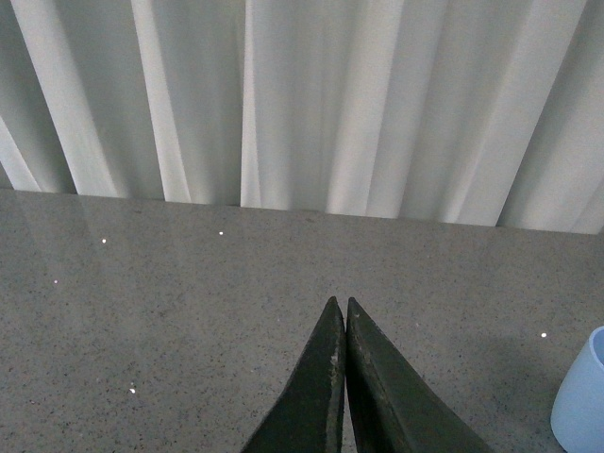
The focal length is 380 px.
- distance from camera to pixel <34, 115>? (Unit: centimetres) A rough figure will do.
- About 59 cm.
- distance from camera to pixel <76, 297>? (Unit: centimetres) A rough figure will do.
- About 45 cm.
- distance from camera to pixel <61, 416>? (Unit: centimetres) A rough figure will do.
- About 33 cm.
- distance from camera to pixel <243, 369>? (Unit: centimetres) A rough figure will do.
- About 37 cm.
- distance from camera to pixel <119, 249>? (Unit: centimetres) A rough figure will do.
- About 54 cm.
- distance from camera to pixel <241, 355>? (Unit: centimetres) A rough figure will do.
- About 39 cm.
